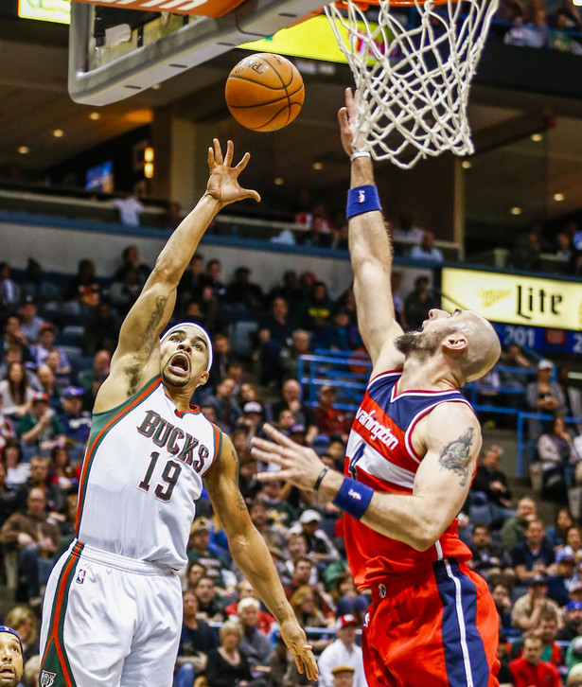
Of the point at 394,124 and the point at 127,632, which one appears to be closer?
the point at 127,632

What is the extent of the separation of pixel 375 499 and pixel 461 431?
43cm

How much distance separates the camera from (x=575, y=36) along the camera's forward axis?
19.2m

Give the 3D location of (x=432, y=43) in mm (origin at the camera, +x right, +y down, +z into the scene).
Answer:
(705, -1503, 6180)

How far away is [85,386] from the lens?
43.0ft

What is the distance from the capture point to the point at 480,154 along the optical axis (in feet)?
72.4

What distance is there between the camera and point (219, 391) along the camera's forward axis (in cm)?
1349

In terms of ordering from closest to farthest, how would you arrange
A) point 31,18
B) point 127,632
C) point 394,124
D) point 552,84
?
point 127,632, point 394,124, point 31,18, point 552,84

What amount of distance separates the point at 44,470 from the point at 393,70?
5748 millimetres

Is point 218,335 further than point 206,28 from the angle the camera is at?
Yes

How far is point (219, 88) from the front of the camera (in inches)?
755

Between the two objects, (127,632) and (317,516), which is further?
(317,516)

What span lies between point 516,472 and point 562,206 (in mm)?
8691

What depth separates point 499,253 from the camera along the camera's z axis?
20328 mm

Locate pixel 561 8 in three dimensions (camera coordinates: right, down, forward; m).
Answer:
(4.23, -5.25, 19.33)

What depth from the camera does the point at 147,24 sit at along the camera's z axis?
5.16 m

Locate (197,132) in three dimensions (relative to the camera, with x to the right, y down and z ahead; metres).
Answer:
(-1.52, -3.44, 20.09)

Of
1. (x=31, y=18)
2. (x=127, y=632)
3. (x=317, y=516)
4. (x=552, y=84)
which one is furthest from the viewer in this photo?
(x=552, y=84)

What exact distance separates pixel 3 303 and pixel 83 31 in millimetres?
9233

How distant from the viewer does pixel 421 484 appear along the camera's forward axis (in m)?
4.11

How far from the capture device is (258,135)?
20719mm

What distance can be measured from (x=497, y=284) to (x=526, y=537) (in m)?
7.39

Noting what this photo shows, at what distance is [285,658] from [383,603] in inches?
205
